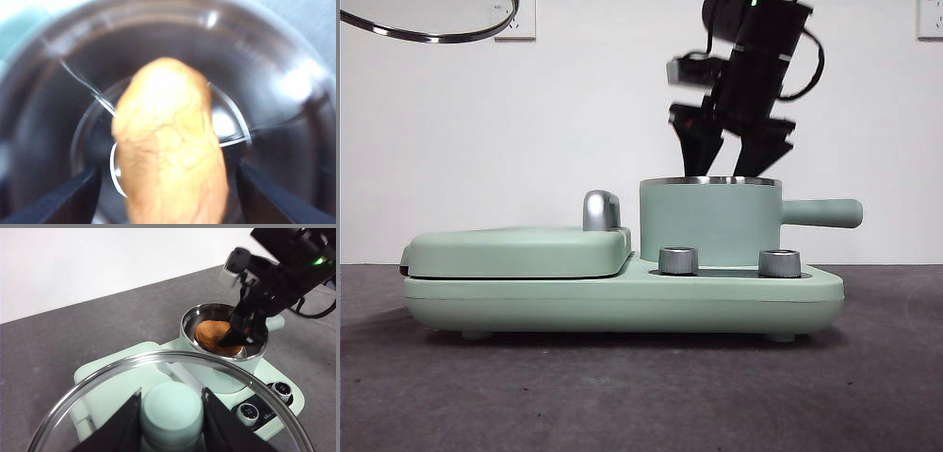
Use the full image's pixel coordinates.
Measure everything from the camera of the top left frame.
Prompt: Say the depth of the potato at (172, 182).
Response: 10.8 cm

